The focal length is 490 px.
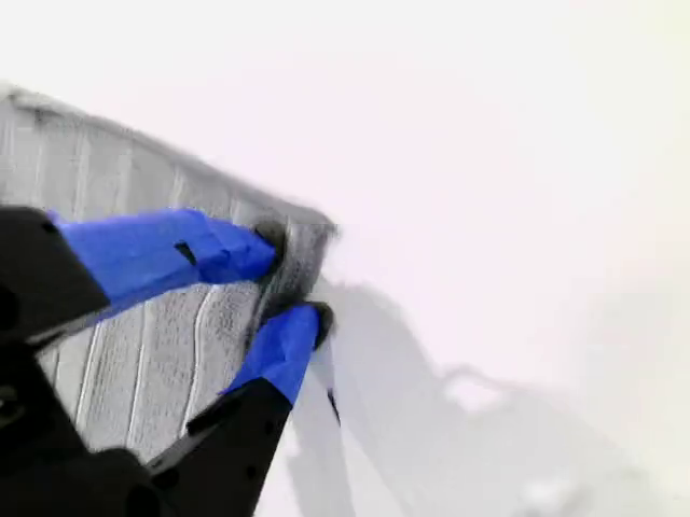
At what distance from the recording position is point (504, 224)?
12.4 centimetres

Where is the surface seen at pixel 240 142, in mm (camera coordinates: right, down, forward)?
(-34, -36, 152)

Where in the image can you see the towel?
[140, 355]

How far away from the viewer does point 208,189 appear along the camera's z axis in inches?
5.96

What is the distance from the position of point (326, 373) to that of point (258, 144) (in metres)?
0.073

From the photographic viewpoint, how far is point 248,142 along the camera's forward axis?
0.496 feet

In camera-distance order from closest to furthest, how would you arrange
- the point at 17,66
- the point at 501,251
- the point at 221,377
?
1. the point at 501,251
2. the point at 221,377
3. the point at 17,66

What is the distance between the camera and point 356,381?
14.2cm

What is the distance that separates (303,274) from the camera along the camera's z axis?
0.140 m

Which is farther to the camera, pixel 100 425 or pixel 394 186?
pixel 100 425

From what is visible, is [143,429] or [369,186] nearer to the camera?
[369,186]

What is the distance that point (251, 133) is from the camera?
15.1 cm

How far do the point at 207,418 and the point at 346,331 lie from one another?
0.057 metres

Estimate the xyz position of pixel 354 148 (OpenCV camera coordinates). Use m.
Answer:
(0.001, -0.031, 0.138)

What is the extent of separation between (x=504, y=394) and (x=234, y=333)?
7.9cm

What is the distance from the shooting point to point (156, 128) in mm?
163

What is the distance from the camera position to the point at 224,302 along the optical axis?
0.149m

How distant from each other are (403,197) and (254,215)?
4.5cm
